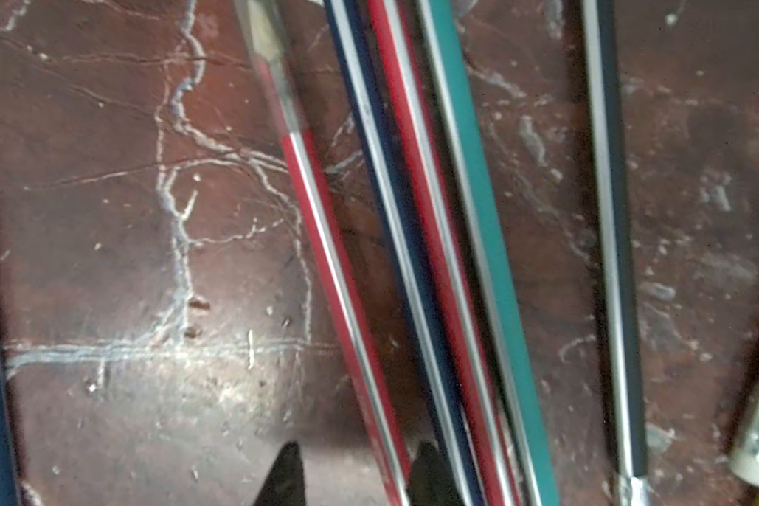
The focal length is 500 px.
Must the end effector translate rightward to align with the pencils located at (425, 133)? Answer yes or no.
Yes

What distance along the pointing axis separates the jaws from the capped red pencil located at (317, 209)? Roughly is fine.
3 cm

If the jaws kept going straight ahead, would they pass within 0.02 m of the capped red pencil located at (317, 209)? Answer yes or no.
No

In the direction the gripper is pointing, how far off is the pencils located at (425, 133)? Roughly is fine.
4 cm

